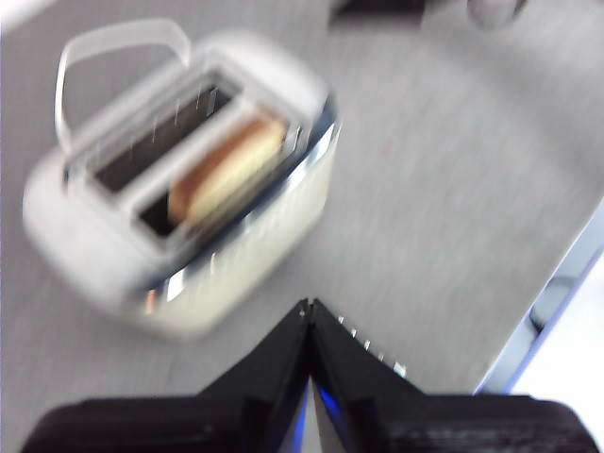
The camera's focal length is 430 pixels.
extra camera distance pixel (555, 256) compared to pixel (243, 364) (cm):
42.9
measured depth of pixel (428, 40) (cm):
63.4
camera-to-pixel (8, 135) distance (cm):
54.4
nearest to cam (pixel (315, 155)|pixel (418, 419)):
pixel (418, 419)
